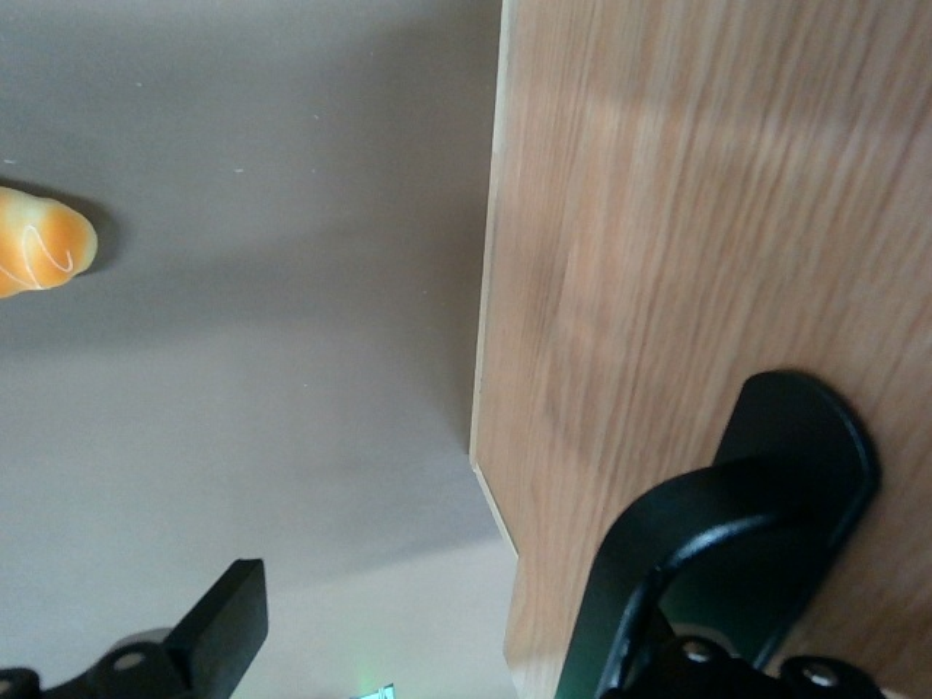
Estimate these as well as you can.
Prompt: Say the move that gets the fingers lined up with the small bread roll near (47, 239). I need it in mm.
Response: Left 181 millimetres, then up 90 millimetres.

Prompt: Distance the end effector must still advance to come level with the small bread roll near (47, 239)? I need it in mm.
Response: 111 millimetres.

